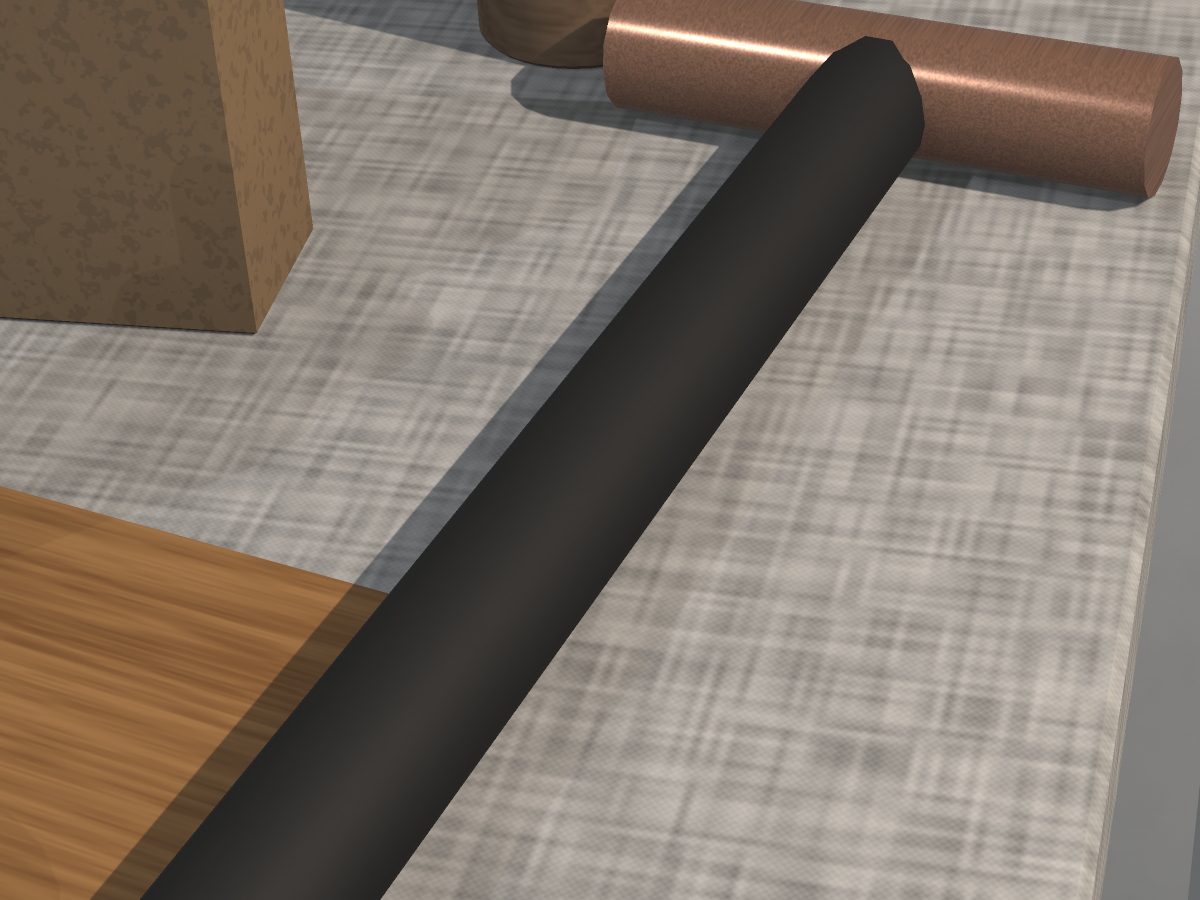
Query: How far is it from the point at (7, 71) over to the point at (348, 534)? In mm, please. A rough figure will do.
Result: Approximately 104 millimetres.
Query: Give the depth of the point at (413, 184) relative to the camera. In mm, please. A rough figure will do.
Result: Approximately 526 millimetres.
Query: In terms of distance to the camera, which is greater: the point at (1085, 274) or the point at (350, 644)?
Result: The point at (1085, 274).
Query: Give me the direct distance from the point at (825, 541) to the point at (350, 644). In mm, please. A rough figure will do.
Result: Approximately 88 millimetres.
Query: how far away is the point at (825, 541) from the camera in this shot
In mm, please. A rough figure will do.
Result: Approximately 425 millimetres.
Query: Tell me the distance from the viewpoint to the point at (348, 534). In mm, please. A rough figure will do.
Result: Approximately 433 millimetres.
